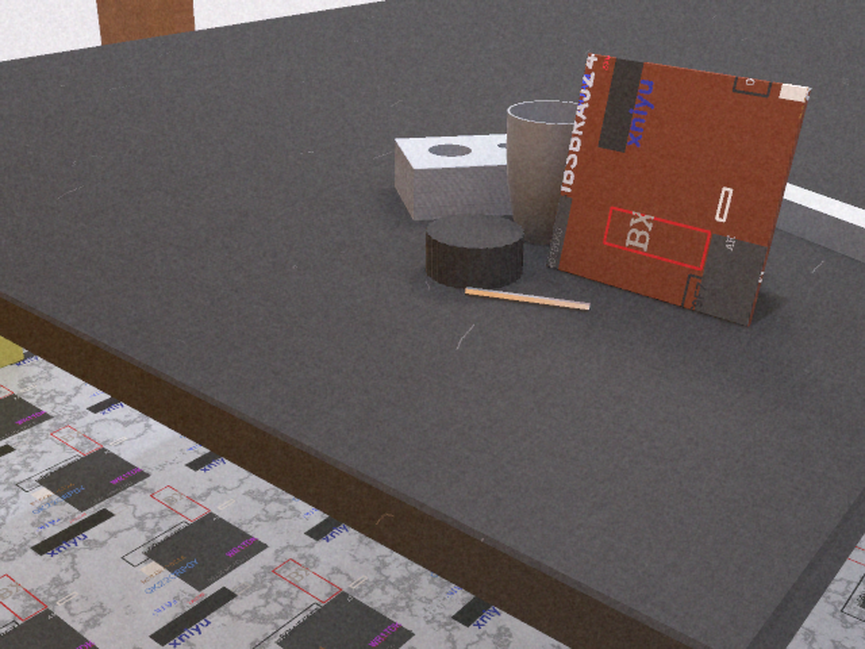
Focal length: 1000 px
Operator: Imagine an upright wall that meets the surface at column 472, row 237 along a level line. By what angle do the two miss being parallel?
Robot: Around 90°.
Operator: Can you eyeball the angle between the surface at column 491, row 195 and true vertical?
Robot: Around 0°.
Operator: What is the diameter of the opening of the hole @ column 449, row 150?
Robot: Around 1.2 inches.
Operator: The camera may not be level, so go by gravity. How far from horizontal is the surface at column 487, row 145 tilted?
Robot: Around 0°.
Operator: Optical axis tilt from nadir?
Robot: Around 64°.
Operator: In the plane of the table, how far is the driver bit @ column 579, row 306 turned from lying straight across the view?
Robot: Around 16°.
